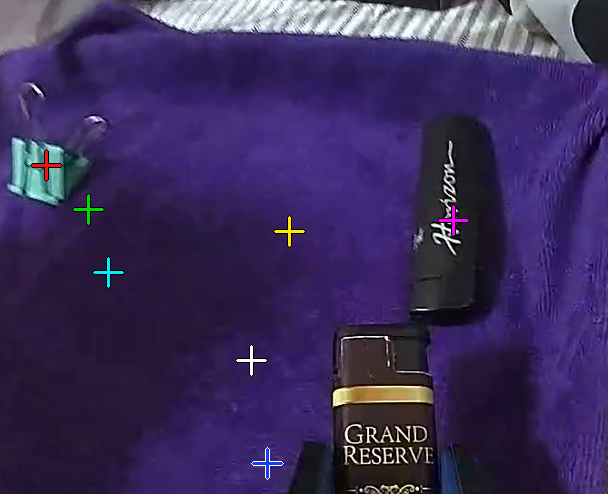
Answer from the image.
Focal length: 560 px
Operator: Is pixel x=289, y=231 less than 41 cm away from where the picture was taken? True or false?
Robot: true
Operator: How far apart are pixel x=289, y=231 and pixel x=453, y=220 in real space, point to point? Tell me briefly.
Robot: Looks like 6 cm.
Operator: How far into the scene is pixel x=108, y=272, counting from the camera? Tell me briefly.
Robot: 21 cm, roughly.
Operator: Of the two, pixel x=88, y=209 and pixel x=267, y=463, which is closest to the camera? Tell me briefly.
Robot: The closer one is pixel x=267, y=463.
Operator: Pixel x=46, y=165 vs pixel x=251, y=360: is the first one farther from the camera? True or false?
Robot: true
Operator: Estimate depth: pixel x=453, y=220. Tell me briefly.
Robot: I'd estimate 18 cm.
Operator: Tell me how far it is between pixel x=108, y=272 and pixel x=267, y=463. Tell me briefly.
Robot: Estimated: 10 cm.
